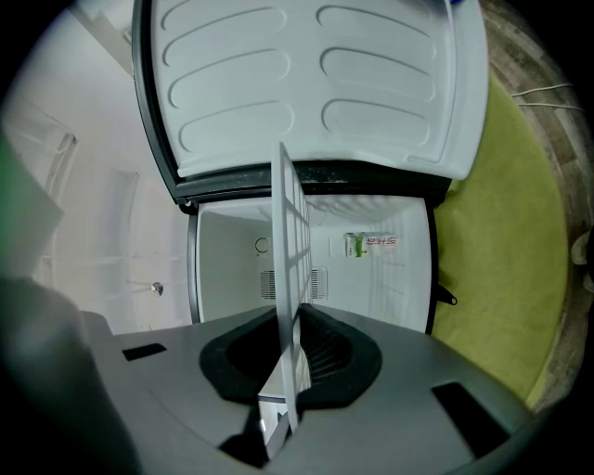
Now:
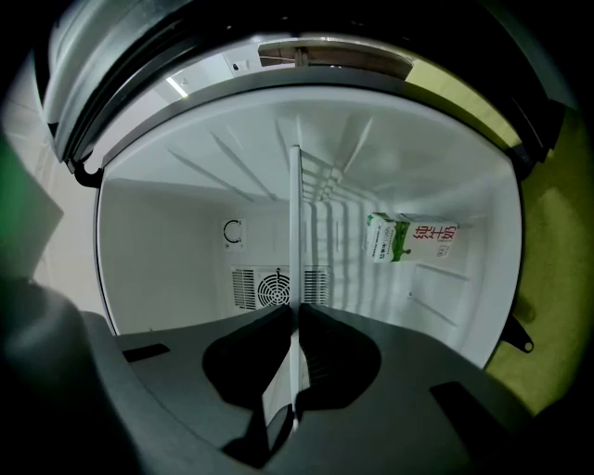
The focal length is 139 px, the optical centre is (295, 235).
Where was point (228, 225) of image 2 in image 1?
[258, 241]
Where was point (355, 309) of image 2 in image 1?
[344, 294]
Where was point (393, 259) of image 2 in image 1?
[357, 255]
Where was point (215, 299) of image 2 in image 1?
[248, 292]
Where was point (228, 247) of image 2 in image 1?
[258, 255]
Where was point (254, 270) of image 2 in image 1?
[277, 270]
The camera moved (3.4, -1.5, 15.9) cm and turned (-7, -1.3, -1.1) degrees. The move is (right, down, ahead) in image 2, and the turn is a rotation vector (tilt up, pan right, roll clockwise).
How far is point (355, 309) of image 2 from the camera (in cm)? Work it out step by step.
Same point in image 1: (344, 294)
Lens distortion: too large to triangulate
Depth ≈ 25.3 cm
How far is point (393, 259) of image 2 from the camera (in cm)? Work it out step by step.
Same point in image 1: (357, 255)
Lens distortion: too large to triangulate
Depth ≈ 13.7 cm
